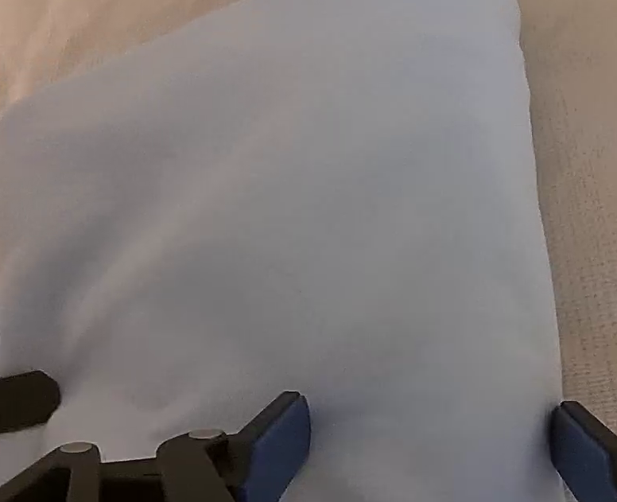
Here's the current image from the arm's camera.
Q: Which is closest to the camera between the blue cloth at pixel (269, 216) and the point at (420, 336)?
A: The point at (420, 336).
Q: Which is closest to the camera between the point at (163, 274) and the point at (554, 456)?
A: The point at (554, 456).
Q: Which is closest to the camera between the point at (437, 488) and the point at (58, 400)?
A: The point at (437, 488).
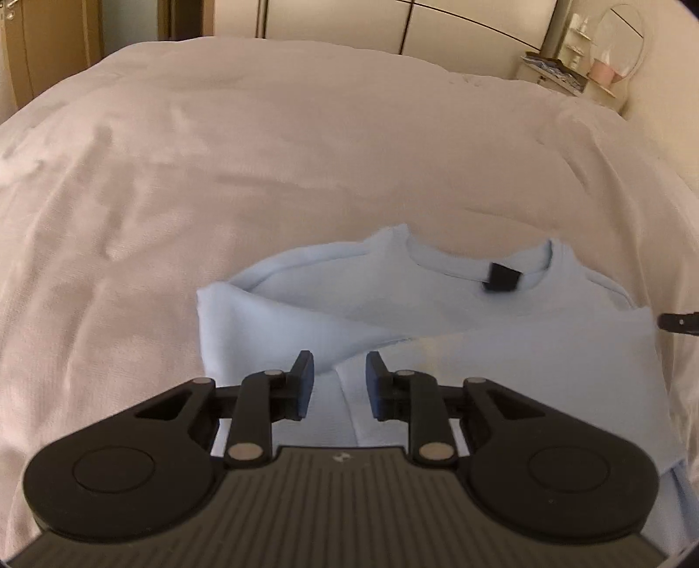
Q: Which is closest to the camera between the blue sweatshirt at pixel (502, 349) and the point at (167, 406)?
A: The point at (167, 406).
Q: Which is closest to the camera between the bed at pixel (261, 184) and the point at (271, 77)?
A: The bed at pixel (261, 184).
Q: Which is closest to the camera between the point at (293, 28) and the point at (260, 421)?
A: The point at (260, 421).
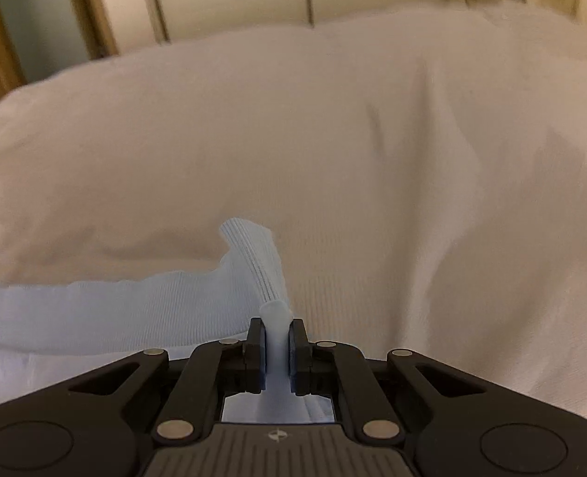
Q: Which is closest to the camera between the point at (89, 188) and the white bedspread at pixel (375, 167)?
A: The white bedspread at pixel (375, 167).
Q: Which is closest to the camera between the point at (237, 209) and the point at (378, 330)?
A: The point at (378, 330).
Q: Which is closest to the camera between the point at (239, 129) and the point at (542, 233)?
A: The point at (542, 233).
